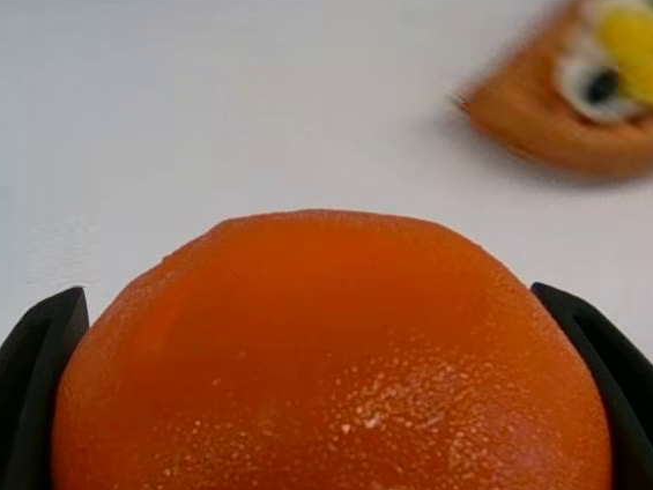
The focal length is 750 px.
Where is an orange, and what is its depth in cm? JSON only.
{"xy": [327, 418], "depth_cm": 7.0}
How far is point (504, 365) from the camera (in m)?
0.08
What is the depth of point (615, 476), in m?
0.09
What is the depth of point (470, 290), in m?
0.08
